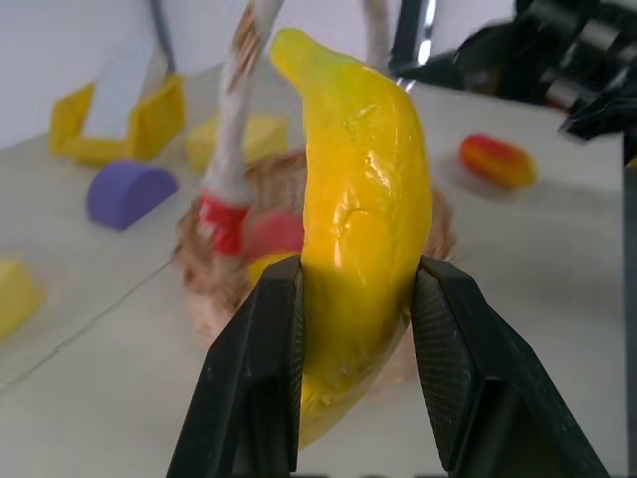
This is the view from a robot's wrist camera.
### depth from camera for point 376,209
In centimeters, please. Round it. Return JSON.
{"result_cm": 9}

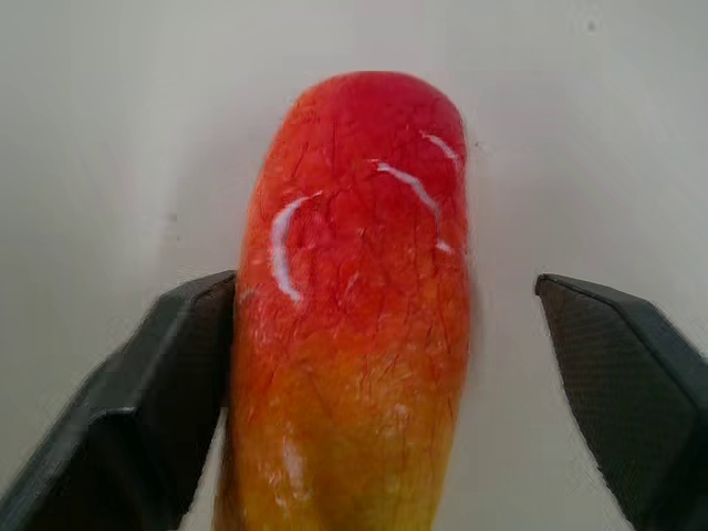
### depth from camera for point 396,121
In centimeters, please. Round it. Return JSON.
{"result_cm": 9}

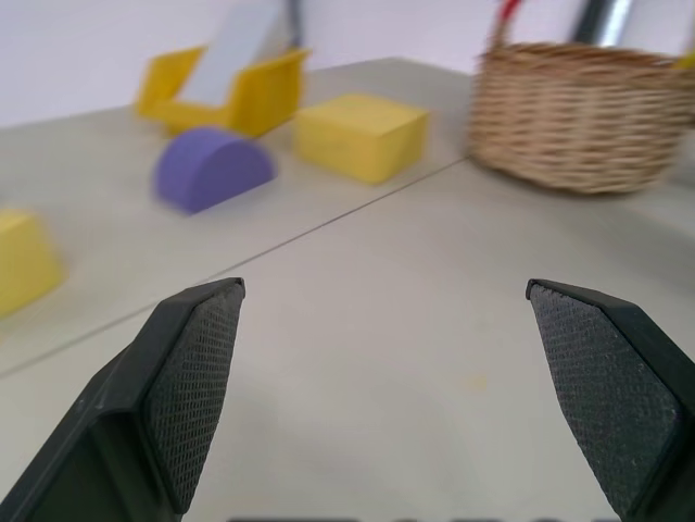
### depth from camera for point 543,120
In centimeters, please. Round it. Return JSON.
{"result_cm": 36}

